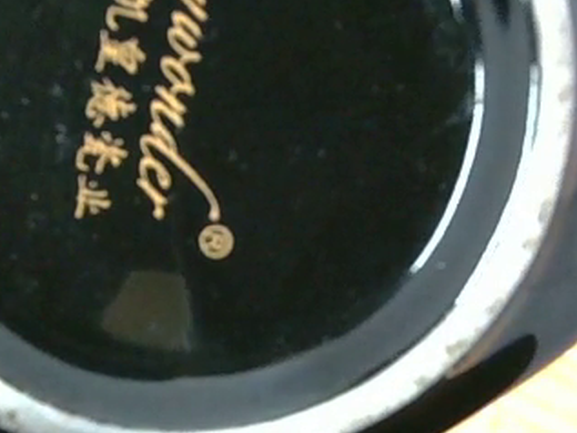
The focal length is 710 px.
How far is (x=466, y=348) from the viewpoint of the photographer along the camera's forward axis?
0.06 meters

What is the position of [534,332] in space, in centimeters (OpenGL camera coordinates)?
(2.3, -1.1, -6.5)

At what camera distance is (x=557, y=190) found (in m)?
0.07

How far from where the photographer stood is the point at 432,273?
0.07 m

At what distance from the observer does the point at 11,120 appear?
0.07 m

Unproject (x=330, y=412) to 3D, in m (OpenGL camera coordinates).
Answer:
(0.004, -0.018, -0.064)

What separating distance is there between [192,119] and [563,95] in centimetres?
3.4

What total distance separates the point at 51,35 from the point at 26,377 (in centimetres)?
3.2

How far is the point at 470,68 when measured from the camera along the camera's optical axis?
0.221ft

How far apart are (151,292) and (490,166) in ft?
0.11

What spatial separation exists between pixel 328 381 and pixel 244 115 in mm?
26

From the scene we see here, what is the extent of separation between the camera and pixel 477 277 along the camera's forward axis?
0.214 feet

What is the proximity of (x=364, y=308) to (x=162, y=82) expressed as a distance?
0.03m

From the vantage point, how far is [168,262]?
0.07m

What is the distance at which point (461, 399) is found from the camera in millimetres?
65

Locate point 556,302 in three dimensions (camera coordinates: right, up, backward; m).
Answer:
(0.025, -0.008, -0.066)

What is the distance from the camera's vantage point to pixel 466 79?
6.7 centimetres

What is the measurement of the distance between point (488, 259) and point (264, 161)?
0.02 meters
